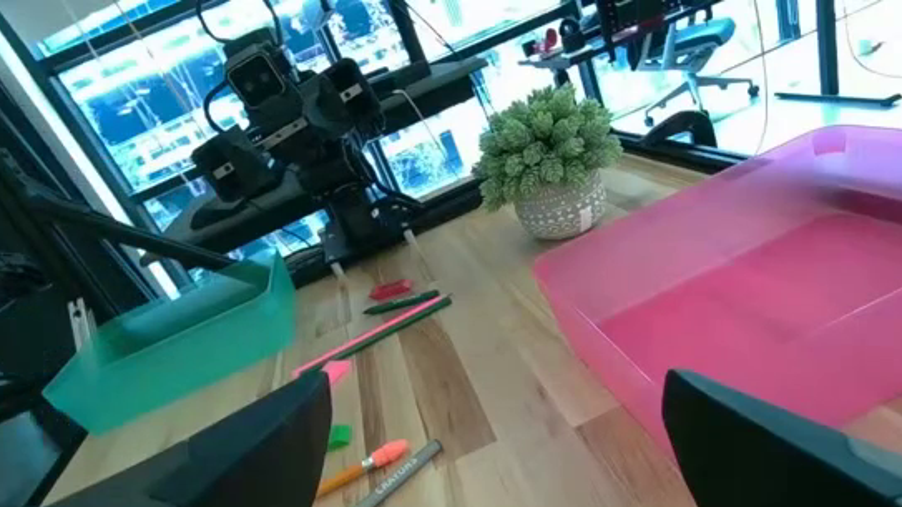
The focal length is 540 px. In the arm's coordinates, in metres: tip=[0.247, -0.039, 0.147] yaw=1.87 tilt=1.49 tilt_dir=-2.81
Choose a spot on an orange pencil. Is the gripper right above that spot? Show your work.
Orange pencil: at (387, 454)
Spot straight below the gripper: below the image
Error right in the image ≈ -0.114 m
Error up in the image ≈ 0.190 m
Image right, in the arm's axes = (cos(yaw), sin(yaw)) = (cos(1.87), sin(1.87)) = (-0.295, 0.956)
Image up, in the arm's axes = (-sin(yaw), cos(yaw)) = (-0.956, -0.295)
Move = error right × image right + error up × image up = -0.114 × (-0.295, 0.956) + 0.190 × (-0.956, -0.295) = (-0.148, -0.165) m
New position = tip + move = (0.247, -0.039) + (-0.148, -0.165) = (0.099, -0.204) m
Length of the move = √((-0.148)² + (-0.165)²) = 0.222 m
Lined up (within 0.02 m)? 0.222 ≥ 0.02, so no
